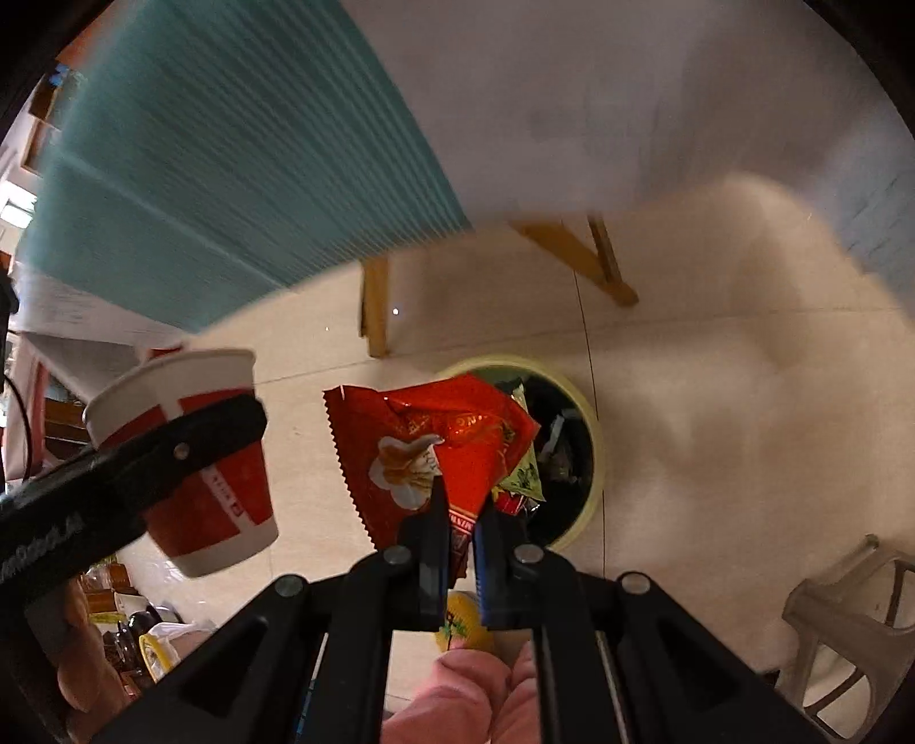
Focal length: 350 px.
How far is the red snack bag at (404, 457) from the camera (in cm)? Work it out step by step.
True size ≈ 6.3 cm
Edges: (365, 525), (450, 378)
Apparent size = √((450 − 365)² + (525 − 378)²) = 170 px
Depth = focal length × true size / apparent size = 350 × 6.3 / 170 = 13.0 cm
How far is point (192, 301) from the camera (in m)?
0.157
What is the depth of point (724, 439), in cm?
47.5
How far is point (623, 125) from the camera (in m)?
0.078
